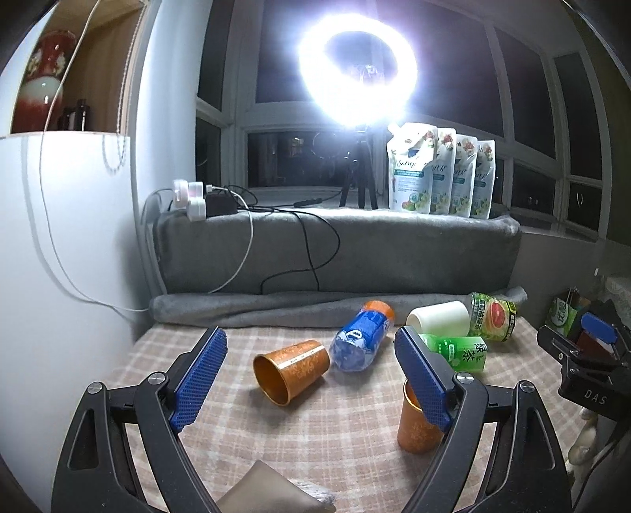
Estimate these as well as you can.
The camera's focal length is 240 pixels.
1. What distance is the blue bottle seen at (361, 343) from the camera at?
About 302 millimeters.
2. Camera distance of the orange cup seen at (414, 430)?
About 177 millimeters.
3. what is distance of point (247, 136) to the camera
About 1062 millimeters.
